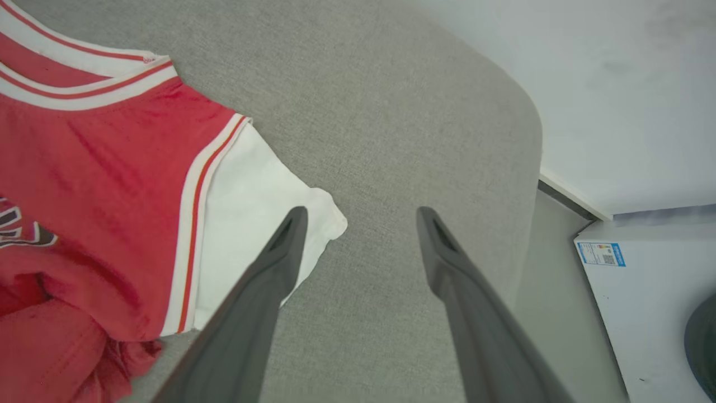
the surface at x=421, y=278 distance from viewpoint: 26.5 cm.
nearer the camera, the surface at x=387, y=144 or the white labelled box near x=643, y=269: The surface at x=387, y=144.
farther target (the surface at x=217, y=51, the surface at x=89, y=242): The surface at x=217, y=51.
